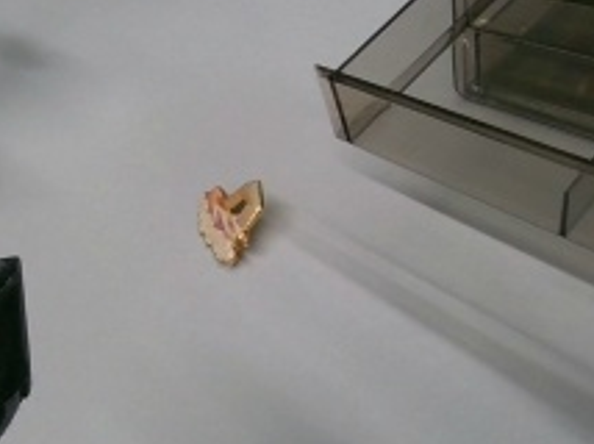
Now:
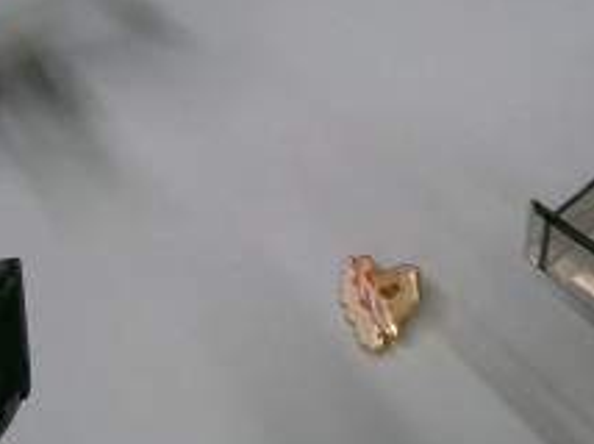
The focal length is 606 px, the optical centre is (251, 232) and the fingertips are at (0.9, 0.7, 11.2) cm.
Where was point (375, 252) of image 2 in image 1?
[225, 182]
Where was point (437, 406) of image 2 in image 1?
[288, 295]
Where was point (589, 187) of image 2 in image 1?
[367, 43]
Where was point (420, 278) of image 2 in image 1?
[261, 189]
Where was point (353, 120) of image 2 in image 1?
[204, 88]
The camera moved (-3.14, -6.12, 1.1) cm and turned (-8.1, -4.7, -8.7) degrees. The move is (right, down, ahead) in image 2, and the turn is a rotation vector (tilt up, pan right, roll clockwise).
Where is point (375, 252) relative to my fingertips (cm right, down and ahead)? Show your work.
Match in image 1: (225, 182)
Lens distortion: small
With the camera's turn undone = (225, 182) rotated by (8.1, 4.7, 8.7) degrees = (289, 95)
Disparity in y = 95 - 252 = -157 px
Pixels from centre = 95 - 232 = -137 px
Depth = (focal length * move down - pixels from centre * move ahead) / disparity = (606 * (-6.12) - (-137) * 1.1) / (-157) = (-3708.72 - (-150.7)) / (-157) = -3558.02 / (-157) = 22.7 cm
Right of the camera = (x - centre x) * depth / focal length = (375 - 251) * 22.7 / 606 = 4.6 cm
Down from the camera = (y - centre y) * depth / focal length = (252 - 232) * 22.7 / 606 = 0.7 cm
From the fingertips = (right, down, depth) - fingertips = (4.6, 0.7, 22.7) - (0.9, 0.7, 11.2) = (3.7, 0.0, 11.5) cm
Between the fingers? no
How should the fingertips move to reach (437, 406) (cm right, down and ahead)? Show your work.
Match in image 1: (288, 295)
Lens distortion: small
With the camera's turn undone = (288, 295) rotated by (8.1, 4.7, 8.7) degrees = (334, 218)
Disparity in y = 218 - 406 = -188 px
Pixels from centre = 218 - 232 = -14 px
Depth = (focal length * move down - pixels from centre * move ahead) / disparity = (606 * (-6.12) - (-14) * 1.1) / (-188) = (-3708.72 - (-15.4)) / (-188) = -3693.32 / (-188) = 19.6 cm
Right of the camera = (x - centre x) * depth / focal length = (437 - 251) * 19.6 / 606 = 6.0 cm
Down from the camera = (y - centre y) * depth / focal length = (406 - 232) * 19.6 / 606 = 5.6 cm
From the fingertips = (right, down, depth) - fingertips = (6.0, 5.6, 19.6) - (0.9, 0.7, 11.2) = (5.1, 4.9, 8.4) cm
Between the fingers? no
